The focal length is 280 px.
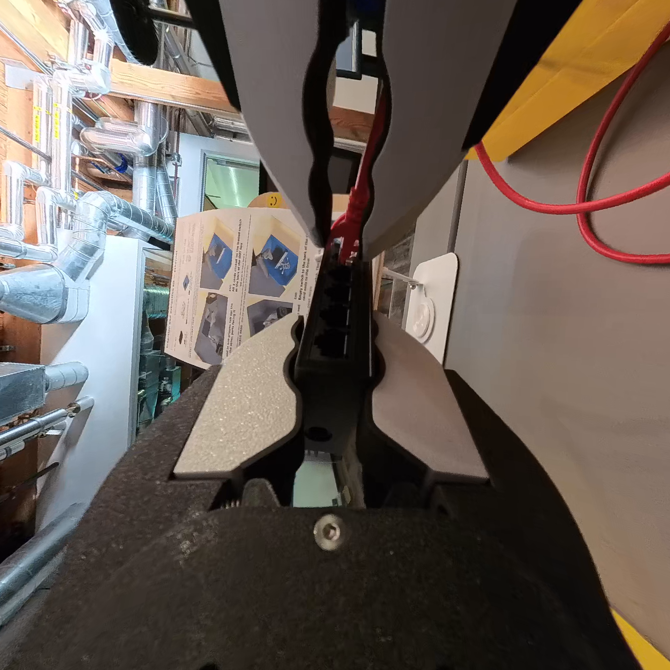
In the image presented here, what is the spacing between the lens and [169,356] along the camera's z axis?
0.588 metres

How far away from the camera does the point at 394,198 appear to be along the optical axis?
3.61 inches

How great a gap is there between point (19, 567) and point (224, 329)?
3.085m

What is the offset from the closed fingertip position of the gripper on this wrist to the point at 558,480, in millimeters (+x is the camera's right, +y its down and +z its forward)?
(194, 134, 99)

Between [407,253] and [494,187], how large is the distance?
7.857ft

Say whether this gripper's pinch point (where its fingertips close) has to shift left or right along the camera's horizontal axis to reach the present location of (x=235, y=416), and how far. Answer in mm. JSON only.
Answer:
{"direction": "left", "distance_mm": 26}

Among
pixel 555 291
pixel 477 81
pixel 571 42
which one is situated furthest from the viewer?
pixel 555 291

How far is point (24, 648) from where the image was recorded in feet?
0.129

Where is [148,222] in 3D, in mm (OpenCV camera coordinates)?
(-1845, -1108, 2776)

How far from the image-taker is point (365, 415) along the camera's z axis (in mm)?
77

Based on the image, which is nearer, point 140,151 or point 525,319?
point 525,319

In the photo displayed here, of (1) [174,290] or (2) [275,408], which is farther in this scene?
(1) [174,290]

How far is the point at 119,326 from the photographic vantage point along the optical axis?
8.397 feet

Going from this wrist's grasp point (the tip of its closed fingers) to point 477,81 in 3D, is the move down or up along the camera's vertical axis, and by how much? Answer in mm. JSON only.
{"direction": "up", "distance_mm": 51}

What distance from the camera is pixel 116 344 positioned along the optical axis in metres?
2.570

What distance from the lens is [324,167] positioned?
98 millimetres

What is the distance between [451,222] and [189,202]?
13.728ft

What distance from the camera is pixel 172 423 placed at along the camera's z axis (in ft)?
0.238

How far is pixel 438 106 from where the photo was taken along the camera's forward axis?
0.071 metres

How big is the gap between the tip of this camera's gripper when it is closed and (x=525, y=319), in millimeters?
253

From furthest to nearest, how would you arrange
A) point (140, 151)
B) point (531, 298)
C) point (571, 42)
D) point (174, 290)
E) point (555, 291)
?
1. point (140, 151)
2. point (174, 290)
3. point (531, 298)
4. point (555, 291)
5. point (571, 42)

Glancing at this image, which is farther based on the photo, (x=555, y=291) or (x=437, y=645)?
(x=555, y=291)

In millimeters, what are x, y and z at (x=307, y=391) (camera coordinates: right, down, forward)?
(-9, 18, 90)

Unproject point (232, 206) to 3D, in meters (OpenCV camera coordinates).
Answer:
(-1.576, -1.985, 4.339)

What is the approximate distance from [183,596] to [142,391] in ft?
13.027

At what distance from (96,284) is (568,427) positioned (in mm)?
3277

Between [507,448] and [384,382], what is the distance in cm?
3.5
